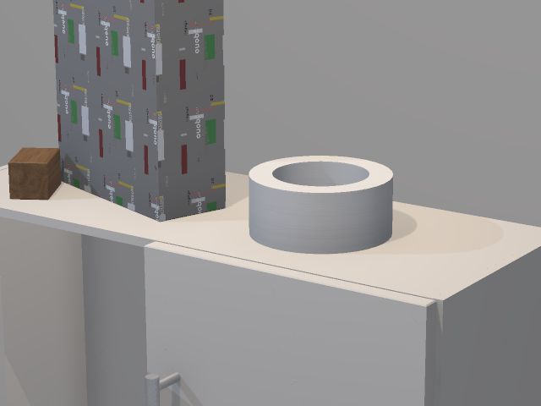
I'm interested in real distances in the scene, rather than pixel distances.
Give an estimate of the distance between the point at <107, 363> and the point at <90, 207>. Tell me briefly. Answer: It comes to 0.3 m.
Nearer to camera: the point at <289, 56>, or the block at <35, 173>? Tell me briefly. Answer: It looks like the block at <35, 173> is nearer.
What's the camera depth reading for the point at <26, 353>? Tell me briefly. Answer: Roughly 1.6 m from the viewpoint.
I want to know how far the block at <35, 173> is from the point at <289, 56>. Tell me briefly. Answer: 3.2 m
